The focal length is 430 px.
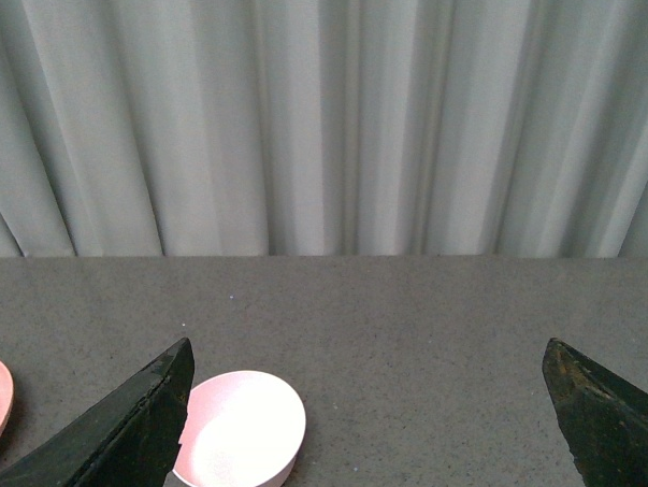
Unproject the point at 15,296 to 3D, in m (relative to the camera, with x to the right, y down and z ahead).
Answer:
(-0.448, 0.077, 0.614)

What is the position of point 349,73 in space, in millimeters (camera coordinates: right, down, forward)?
(36, -239, 607)

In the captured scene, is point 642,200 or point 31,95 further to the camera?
point 642,200

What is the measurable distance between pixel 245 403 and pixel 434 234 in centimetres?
44.7

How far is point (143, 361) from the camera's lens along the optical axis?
1.639 feet

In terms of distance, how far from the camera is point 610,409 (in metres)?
0.077

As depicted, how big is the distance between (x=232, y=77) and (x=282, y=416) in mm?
429

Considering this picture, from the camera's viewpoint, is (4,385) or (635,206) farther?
(635,206)

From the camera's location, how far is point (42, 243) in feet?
2.267

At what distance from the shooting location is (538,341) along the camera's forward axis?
0.524m

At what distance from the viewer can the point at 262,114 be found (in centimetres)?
62.3

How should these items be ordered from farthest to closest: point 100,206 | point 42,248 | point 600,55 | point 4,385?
point 42,248
point 100,206
point 600,55
point 4,385

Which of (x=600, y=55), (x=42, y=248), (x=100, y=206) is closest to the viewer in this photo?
(x=600, y=55)

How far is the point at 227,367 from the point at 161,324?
0.407 ft

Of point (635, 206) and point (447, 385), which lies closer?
point (447, 385)

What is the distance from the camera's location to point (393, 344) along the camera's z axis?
0.520 meters

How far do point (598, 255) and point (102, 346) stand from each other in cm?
76.9

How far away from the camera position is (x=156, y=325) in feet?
1.825

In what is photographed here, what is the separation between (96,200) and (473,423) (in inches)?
23.27

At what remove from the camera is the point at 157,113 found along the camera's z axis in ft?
1.966

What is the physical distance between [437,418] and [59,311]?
1.677 ft

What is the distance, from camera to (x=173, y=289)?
24.51 inches

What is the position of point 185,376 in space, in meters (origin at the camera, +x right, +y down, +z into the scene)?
(-0.031, 0.029, 0.093)
